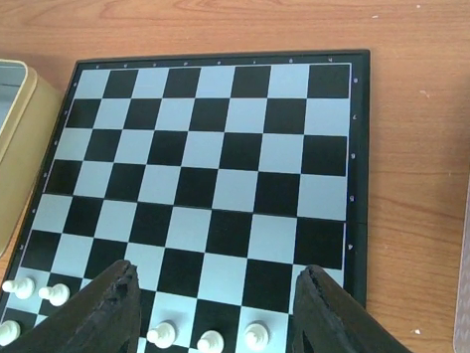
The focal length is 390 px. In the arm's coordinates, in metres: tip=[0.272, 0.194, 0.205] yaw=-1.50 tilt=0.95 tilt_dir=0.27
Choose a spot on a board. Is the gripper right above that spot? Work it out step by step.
Board: at (214, 171)
Where the gripper would land: (300, 311)
Error right in the image ≈ -0.056 m
Error up in the image ≈ 0.102 m
Image right, in the arm's axes = (cos(yaw), sin(yaw)) = (cos(-1.50), sin(-1.50)) = (0.071, -0.997)
Image up, in the arm's axes = (-sin(yaw), cos(yaw)) = (0.997, 0.071)
Move = error right × image right + error up × image up = -0.056 × (0.071, -0.997) + 0.102 × (0.997, 0.071) = (0.098, 0.063) m
New position = tip + move = (0.272, 0.194) + (0.098, 0.063) = (0.370, 0.257) m
Distance to move = √(0.098² + 0.063²) = 0.117 m
Lined up (within 0.02 m)? 0.117 ≥ 0.02, so no
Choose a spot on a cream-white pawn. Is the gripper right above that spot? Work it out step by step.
Cream-white pawn: at (22, 287)
Where the gripper would land: (300, 311)
Error right in the image ≈ -0.210 m
Error up in the image ≈ 0.019 m
Image right, in the arm's axes = (cos(yaw), sin(yaw)) = (cos(-1.50), sin(-1.50)) = (0.071, -0.997)
Image up, in the arm's axes = (-sin(yaw), cos(yaw)) = (0.997, 0.071)
Move = error right × image right + error up × image up = -0.210 × (0.071, -0.997) + 0.019 × (0.997, 0.071) = (0.004, 0.211) m
New position = tip + move = (0.272, 0.194) + (0.004, 0.211) = (0.276, 0.405) m
Distance to move = √(0.004² + 0.211²) = 0.211 m
Lined up (within 0.02 m)? 0.211 ≥ 0.02, so no
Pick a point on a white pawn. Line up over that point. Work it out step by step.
White pawn: at (161, 335)
Where the gripper would land: (300, 311)
Error right in the image ≈ -0.090 m
Error up in the image ≈ -0.015 m
Image right, in the arm's axes = (cos(yaw), sin(yaw)) = (cos(-1.50), sin(-1.50)) = (0.071, -0.997)
Image up, in the arm's axes = (-sin(yaw), cos(yaw)) = (0.997, 0.071)
Move = error right × image right + error up × image up = -0.090 × (0.071, -0.997) + (-0.015) × (0.997, 0.071) = (-0.021, 0.089) m
New position = tip + move = (0.272, 0.194) + (-0.021, 0.089) = (0.251, 0.283) m
Distance to move = √((-0.021)² + 0.089²) = 0.091 m
Already lined up (within 0.02 m)? 0.091 ≥ 0.02, so no
